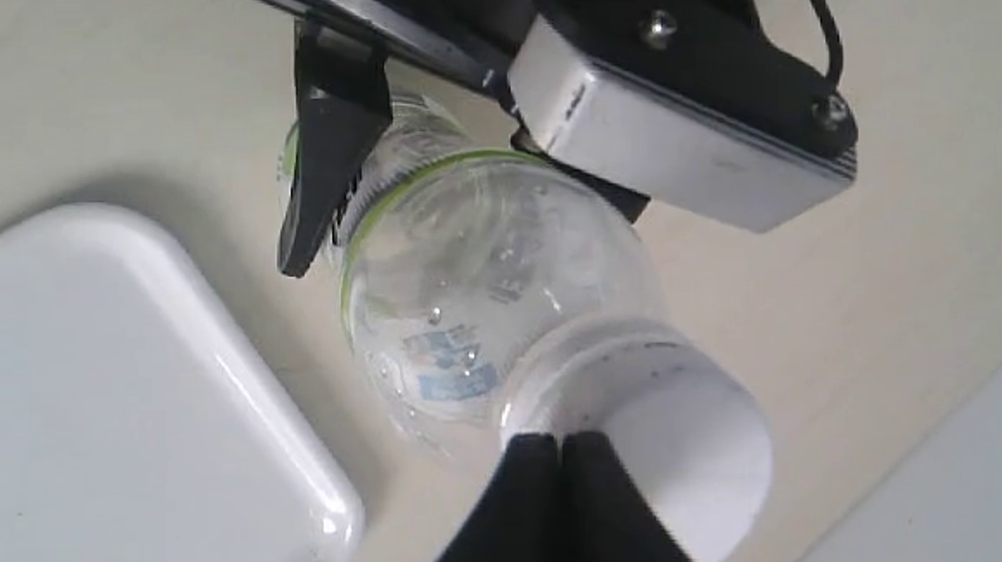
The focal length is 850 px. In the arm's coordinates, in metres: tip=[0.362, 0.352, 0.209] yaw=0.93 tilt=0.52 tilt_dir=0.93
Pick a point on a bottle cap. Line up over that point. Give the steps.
Bottle cap: at (667, 433)
Spot straight below the gripper: (461, 392)
Error right in the picture: about 0.012 m
Error up in the picture: about 0.011 m, ignoring height (the point only appears below the landing spot because of the viewpoint)
Picture right, in the arm's axes = (cos(yaw), sin(yaw)) = (cos(0.93), sin(0.93)) = (0.598, 0.802)
Picture up, in the arm's axes = (-sin(yaw), cos(yaw)) = (-0.802, 0.598)
Move = error right * picture right + error up * picture up = 0.012 * (0.598, 0.802) + 0.011 * (-0.802, 0.598) = (-0.002, 0.016) m
New position = tip + move = (0.362, 0.352) + (-0.002, 0.016) = (0.360, 0.368) m
Length of the move = sqrt((-0.002)^2 + 0.016^2) = 0.016 m
Already lined up (within 0.02 m)? 0.016 < 0.02, so yes
